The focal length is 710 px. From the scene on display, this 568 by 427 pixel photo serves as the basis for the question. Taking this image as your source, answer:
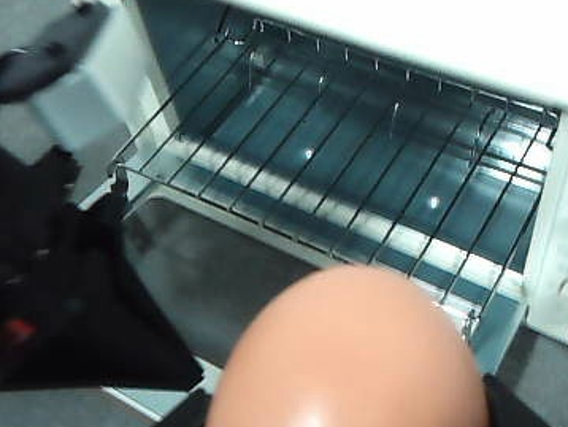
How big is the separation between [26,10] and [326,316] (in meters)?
0.705

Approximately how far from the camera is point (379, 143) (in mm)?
527

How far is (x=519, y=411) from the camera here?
10.4 centimetres

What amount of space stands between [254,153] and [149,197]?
88mm

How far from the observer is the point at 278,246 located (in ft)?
1.658

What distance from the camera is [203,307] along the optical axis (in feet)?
1.584

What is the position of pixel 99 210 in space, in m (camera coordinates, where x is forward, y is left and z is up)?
(0.321, 0.080, 0.001)

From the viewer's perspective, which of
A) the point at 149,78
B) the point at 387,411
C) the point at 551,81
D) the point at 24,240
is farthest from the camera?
the point at 149,78

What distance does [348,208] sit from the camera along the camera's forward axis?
0.451 metres

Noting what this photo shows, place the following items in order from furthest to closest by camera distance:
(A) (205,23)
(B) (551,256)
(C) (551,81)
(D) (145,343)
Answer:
(A) (205,23) → (B) (551,256) → (D) (145,343) → (C) (551,81)

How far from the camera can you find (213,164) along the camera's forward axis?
0.502m

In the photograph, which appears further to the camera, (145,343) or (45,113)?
(145,343)

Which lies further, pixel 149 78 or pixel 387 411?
pixel 149 78

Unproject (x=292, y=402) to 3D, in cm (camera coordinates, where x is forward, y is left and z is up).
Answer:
(8.9, -0.1, -2.4)

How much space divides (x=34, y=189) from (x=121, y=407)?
213 mm

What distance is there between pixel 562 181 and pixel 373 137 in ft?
0.737

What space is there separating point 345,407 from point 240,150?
1.385ft

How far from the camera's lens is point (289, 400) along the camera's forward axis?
0.291 ft

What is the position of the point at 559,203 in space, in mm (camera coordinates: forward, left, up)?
(328, -129, 5)

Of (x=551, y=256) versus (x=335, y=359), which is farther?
(x=551, y=256)

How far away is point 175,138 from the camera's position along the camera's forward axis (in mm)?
506

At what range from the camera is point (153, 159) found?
53.3 cm

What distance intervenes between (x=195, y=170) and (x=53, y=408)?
0.181m
